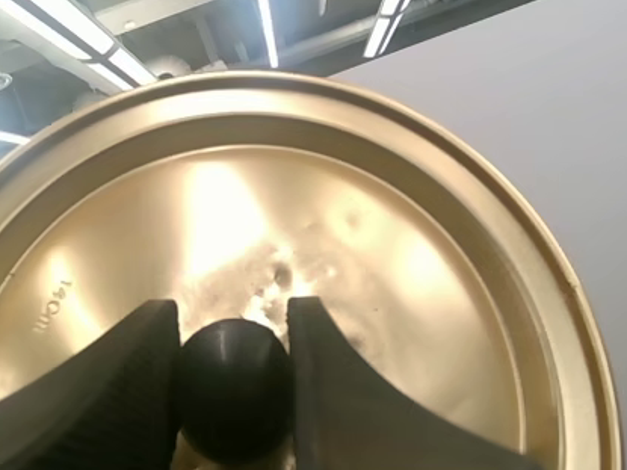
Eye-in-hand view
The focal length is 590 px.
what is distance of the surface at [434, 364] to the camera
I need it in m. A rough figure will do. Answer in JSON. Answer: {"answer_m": 0.15}
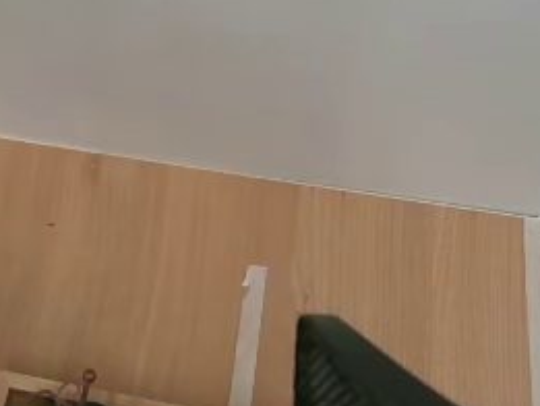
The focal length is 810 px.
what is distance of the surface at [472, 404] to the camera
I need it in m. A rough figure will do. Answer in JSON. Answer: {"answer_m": 0.47}
